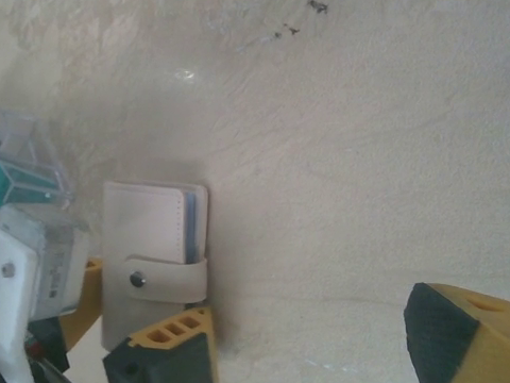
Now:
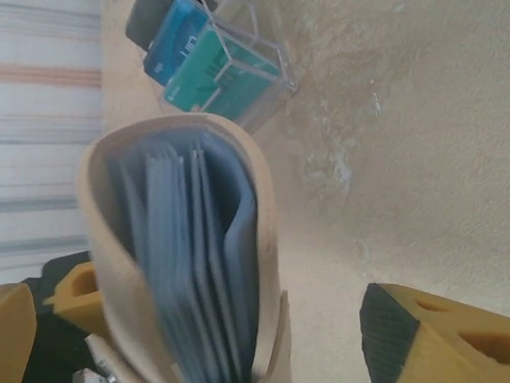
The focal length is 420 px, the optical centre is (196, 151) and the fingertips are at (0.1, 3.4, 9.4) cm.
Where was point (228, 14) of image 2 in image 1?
[14, 149]
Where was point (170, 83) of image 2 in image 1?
out of view
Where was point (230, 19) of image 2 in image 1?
[16, 153]
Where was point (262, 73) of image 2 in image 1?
[43, 189]
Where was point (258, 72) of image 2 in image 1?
[39, 189]
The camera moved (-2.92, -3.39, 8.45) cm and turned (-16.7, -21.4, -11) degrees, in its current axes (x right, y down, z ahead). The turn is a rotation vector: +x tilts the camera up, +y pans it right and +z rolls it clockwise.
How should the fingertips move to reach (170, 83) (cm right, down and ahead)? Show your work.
In image 1: out of view, so can't triangulate
Depth ≈ 31.8 cm
Right of the camera = (x − centre x) × depth / focal length = (170 − 196) × 31.8 / 420 = -2.0 cm
Down from the camera = (y − centre y) × depth / focal length = (83 − 151) × 31.8 / 420 = -5.1 cm
From the fingertips = (right, down, depth) − fingertips = (-2.0, -5.1, 31.8) − (0.1, 3.4, 9.4) = (-2.1, -8.5, 22.4) cm
Would closing now pinch that exact spot? no
